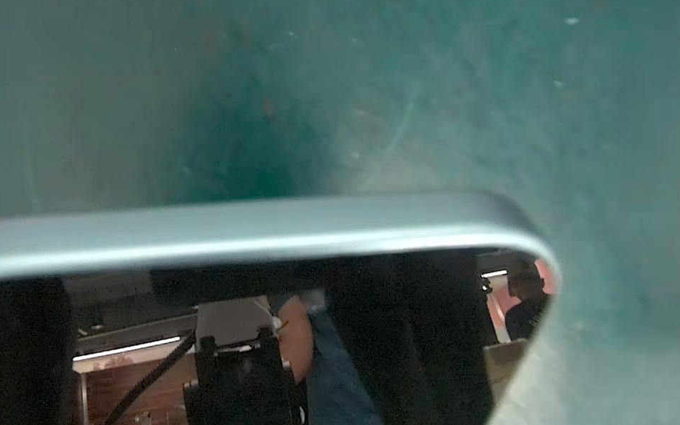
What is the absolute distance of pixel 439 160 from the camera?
0.468ft

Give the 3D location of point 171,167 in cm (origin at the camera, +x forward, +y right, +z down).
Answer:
(12.9, -4.8, -1.2)

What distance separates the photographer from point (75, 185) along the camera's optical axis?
4.91 inches

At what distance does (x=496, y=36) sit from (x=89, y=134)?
0.113m

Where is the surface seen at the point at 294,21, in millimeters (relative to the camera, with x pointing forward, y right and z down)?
(125, -13, -48)

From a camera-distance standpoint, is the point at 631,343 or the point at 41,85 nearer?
the point at 41,85

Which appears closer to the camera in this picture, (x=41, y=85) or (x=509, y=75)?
(x=41, y=85)

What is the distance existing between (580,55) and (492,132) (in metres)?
0.028

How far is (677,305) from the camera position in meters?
0.168

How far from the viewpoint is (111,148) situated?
0.407 ft

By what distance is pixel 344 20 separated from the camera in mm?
127

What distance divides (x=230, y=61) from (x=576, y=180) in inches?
3.98

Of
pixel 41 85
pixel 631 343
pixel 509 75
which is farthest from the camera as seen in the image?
pixel 631 343

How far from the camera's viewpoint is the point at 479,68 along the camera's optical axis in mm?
138

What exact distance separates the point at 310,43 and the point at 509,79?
5.4 centimetres

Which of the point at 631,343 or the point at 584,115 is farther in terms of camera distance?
the point at 631,343

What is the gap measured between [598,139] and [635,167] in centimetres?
1.3

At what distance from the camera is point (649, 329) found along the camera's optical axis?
16.9cm

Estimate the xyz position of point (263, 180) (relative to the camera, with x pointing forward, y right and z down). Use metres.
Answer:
(0.134, -0.022, -0.009)

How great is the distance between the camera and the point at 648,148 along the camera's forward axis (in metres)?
0.152

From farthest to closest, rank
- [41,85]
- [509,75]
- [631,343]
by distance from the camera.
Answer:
[631,343]
[509,75]
[41,85]

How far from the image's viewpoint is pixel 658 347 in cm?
17.1

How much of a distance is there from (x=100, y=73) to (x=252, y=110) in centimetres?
4.3
